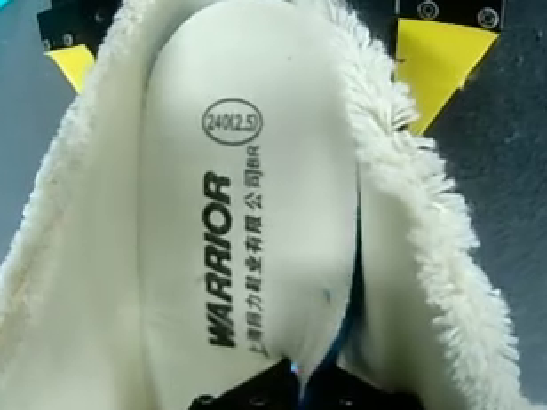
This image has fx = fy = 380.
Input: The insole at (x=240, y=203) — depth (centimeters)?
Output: 9.5 cm
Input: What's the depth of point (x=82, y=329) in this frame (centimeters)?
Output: 8.1 cm
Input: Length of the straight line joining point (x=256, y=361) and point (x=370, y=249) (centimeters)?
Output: 4.5 cm
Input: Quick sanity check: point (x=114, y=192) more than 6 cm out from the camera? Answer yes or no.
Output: yes
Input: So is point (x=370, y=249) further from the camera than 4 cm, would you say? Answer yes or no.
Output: yes
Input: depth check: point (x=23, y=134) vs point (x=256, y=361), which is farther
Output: point (x=23, y=134)
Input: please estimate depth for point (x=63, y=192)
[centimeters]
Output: 7.8 cm
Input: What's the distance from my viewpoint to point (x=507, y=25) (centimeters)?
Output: 8.7 cm
